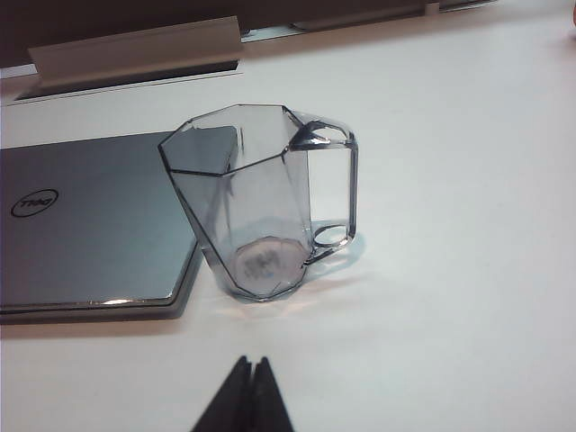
is the surface at (x=322, y=100) behind the surface at (x=193, y=156) depth-wise
yes
Camera-to-surface at (x=522, y=254) range?
Roughly 261 mm from the viewpoint.
For the log: distance between the surface at (x=427, y=53) and the surface at (x=522, y=254)?
approx 385 mm
The surface at (x=275, y=356) and the surface at (x=29, y=239): how much farther off is the second one?
90 mm behind.
